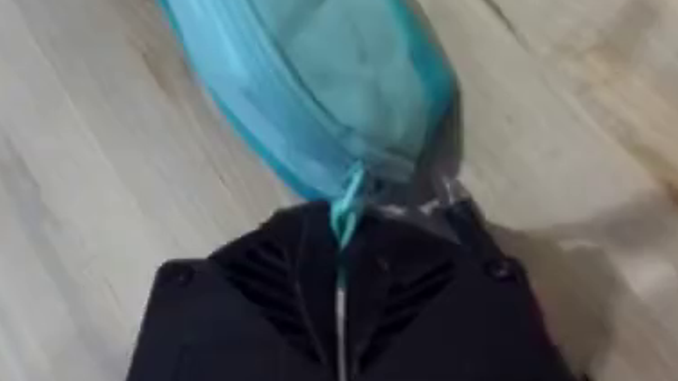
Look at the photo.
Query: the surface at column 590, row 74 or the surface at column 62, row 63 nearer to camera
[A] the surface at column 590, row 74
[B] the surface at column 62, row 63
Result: A
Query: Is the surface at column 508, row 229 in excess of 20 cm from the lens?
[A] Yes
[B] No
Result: A
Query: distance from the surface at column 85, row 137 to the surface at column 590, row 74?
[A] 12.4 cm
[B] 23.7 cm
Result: B
